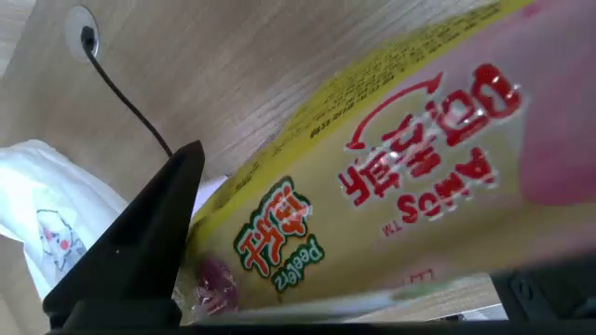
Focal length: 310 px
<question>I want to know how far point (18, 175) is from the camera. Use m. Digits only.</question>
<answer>0.334</answer>
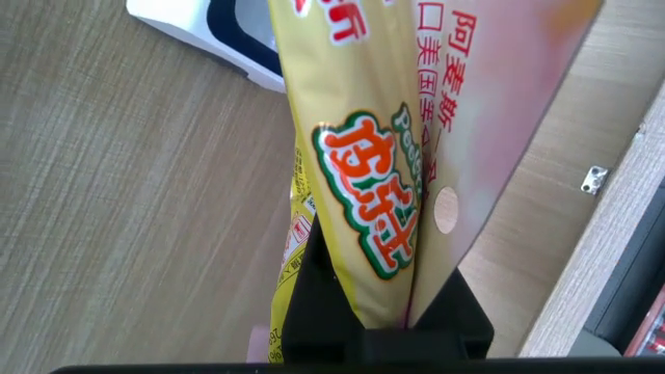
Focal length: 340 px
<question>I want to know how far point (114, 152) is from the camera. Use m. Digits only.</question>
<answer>0.217</answer>
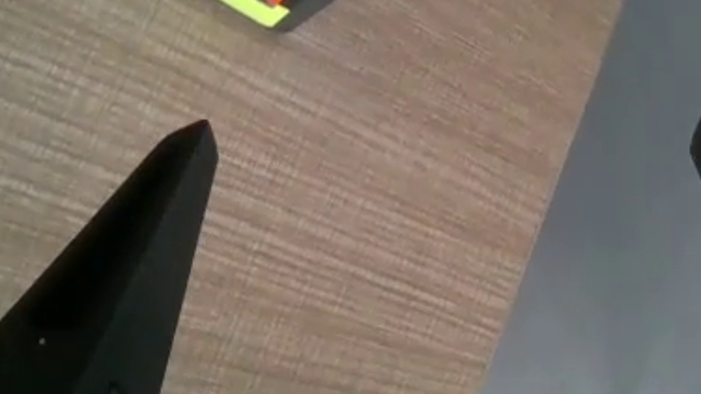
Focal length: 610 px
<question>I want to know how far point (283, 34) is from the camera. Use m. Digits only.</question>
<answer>0.226</answer>
